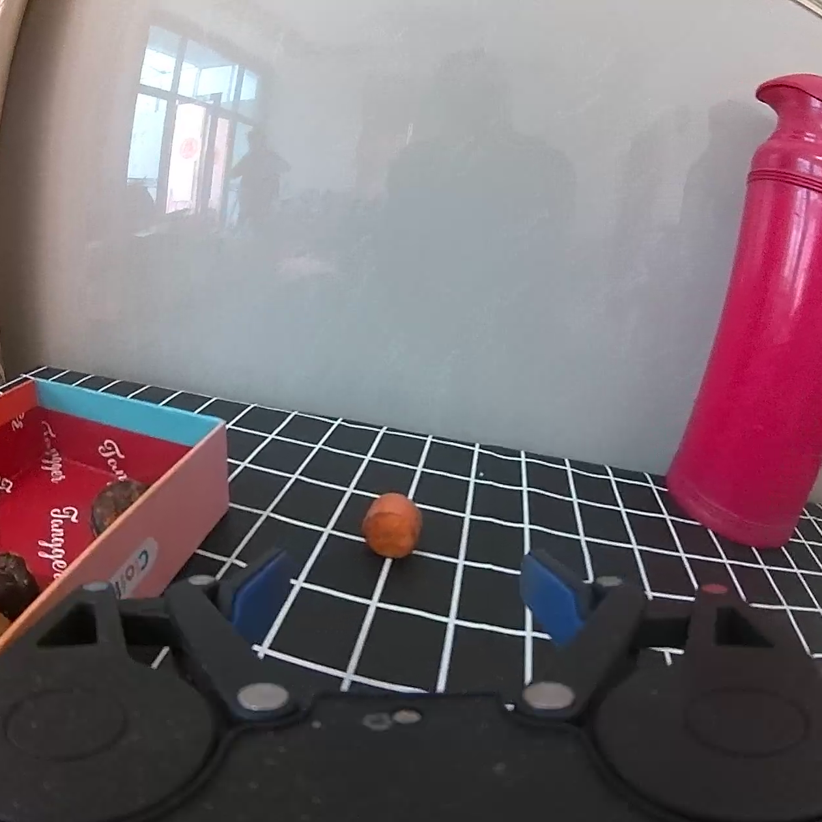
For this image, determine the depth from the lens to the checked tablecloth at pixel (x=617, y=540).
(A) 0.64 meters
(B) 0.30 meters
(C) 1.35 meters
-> B
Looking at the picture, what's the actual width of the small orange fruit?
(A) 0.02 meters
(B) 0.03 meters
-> B
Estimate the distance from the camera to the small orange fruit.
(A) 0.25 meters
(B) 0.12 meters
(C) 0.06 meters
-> A
